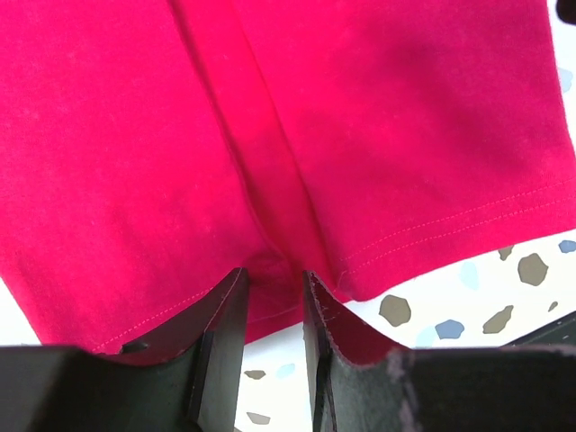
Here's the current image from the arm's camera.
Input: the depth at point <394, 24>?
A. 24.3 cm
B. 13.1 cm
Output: B
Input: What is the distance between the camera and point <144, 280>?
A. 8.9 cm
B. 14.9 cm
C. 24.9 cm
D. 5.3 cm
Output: B
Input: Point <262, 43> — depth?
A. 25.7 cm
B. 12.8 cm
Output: B
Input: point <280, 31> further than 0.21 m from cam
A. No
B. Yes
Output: A
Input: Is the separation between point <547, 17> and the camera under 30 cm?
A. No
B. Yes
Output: B
